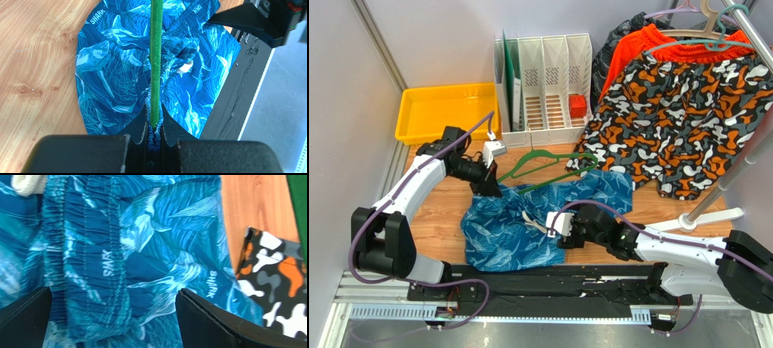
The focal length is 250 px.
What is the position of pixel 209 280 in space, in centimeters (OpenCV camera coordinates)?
(4.5, 1.5, 21.8)

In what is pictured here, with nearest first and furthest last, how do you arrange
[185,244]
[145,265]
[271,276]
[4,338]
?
[4,338] → [145,265] → [185,244] → [271,276]

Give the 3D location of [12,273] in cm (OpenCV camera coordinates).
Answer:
(-7.3, 0.6, 12.1)

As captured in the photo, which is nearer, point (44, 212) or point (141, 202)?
point (44, 212)

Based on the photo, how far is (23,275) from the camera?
0.413ft

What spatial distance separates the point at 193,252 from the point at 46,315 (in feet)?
0.415

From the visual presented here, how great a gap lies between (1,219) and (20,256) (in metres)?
0.021

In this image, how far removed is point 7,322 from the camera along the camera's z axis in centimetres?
8.6

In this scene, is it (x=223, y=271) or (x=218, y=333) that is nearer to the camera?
(x=218, y=333)

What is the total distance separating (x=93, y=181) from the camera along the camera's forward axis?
0.480 feet

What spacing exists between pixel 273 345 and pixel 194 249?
0.150 meters

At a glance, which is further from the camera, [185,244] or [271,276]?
[271,276]

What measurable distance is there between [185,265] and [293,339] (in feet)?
0.407

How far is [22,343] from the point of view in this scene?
98 mm

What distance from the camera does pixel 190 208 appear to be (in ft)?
0.680

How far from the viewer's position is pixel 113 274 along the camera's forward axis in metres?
0.150

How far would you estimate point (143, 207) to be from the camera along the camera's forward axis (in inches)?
7.20

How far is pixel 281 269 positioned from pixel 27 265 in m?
0.293

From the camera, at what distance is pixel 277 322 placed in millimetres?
330

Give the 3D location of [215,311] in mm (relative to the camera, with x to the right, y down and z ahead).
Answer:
(24, 21, 108)

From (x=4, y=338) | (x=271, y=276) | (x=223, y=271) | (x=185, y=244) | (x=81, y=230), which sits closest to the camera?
(x=4, y=338)

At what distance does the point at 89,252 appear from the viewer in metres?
0.142

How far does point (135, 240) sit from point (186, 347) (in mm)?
80
